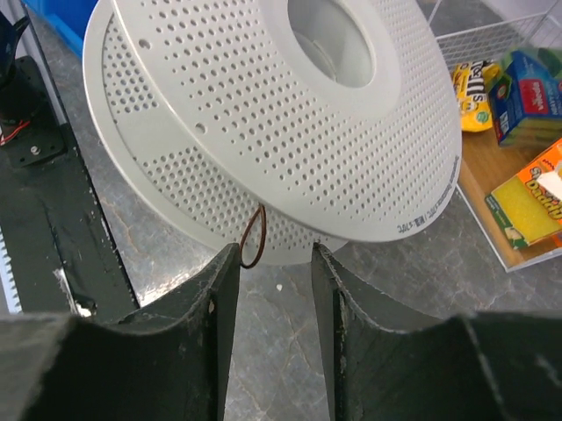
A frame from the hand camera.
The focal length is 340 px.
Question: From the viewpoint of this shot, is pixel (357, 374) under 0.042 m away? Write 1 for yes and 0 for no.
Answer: 0

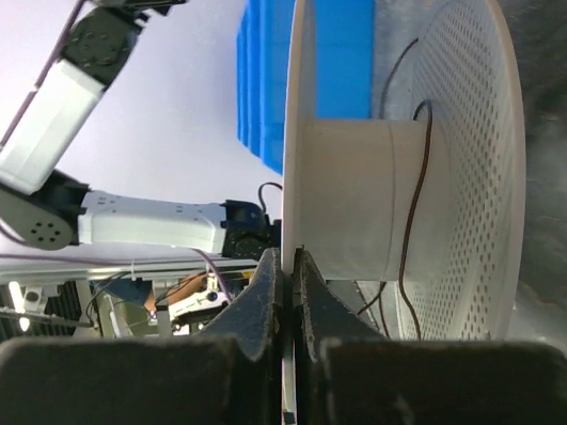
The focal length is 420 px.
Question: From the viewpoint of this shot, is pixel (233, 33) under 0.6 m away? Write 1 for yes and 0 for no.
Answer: 0

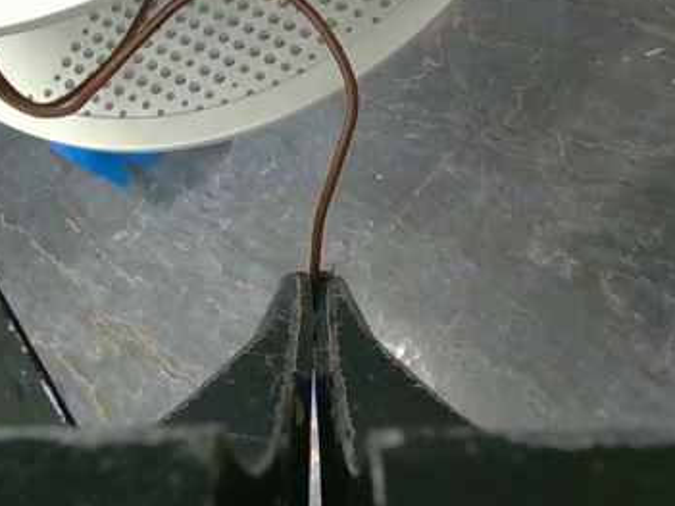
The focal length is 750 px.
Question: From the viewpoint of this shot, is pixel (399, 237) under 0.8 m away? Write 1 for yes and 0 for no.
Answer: 1

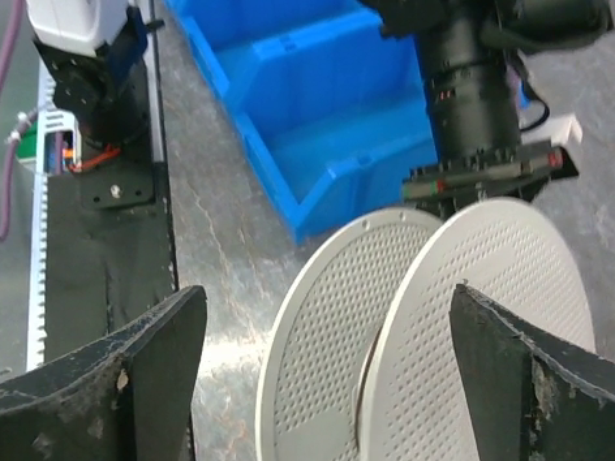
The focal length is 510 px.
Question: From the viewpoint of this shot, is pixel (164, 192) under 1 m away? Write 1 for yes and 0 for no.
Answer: 1

